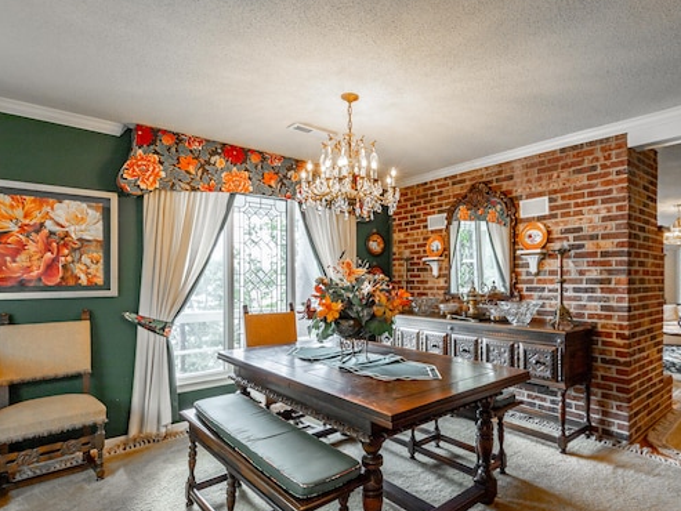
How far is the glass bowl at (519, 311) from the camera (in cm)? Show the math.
Endpoints: (497, 305), (542, 303)
Real size ≈ 38.1 cm
Size in pixels = sqrt((542 - 497)^2 + (305 - 303)^2) = 45 px
Focal length ≈ 400 px
Depth = focal length * real size / size in pixels = 400 * 38.1 / 45 = 338.7 cm
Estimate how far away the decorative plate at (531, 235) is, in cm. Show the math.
Endpoints: (518, 236), (548, 236)
Real size ≈ 27.3 cm
Size in pixels = 548 - 518 = 30 px
Depth = focal length * real size / size in pixels = 400 * 27.3 / 30 = 364.0 cm
